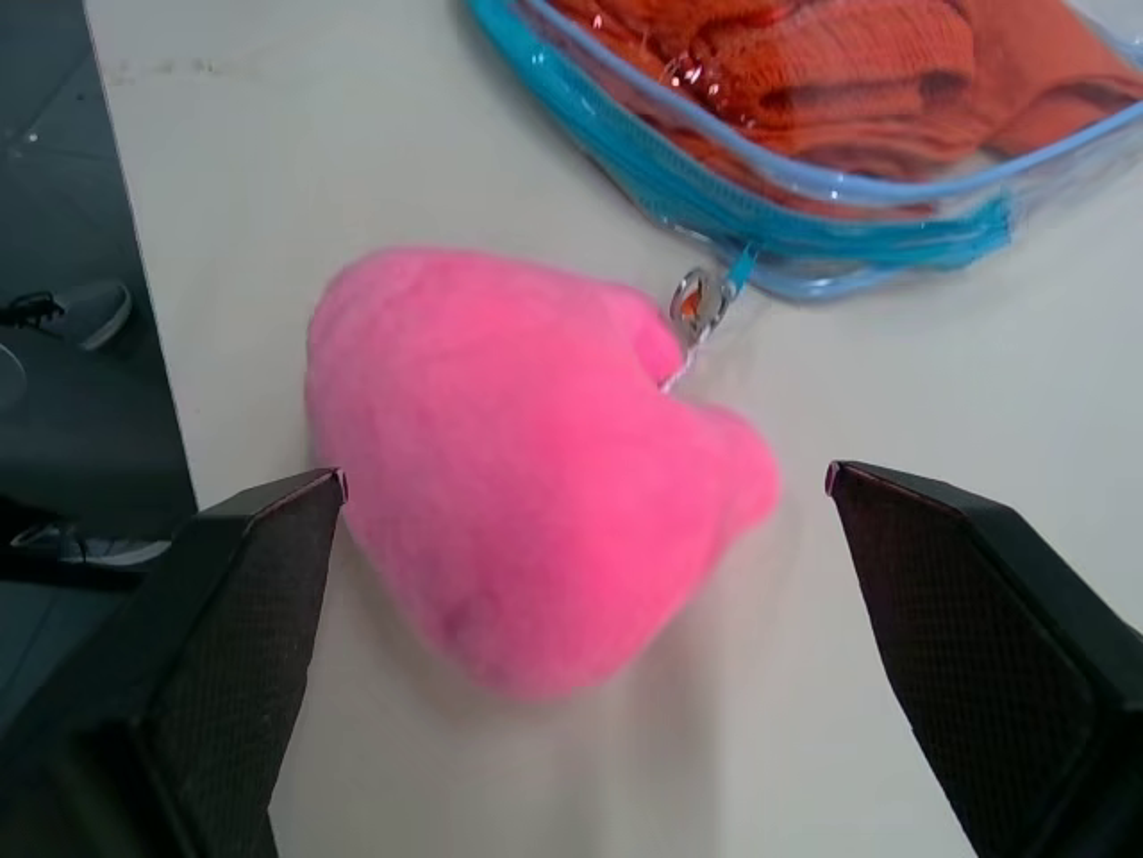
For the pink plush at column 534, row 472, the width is 3.5 in.
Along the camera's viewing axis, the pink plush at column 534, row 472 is 4.3 in out.
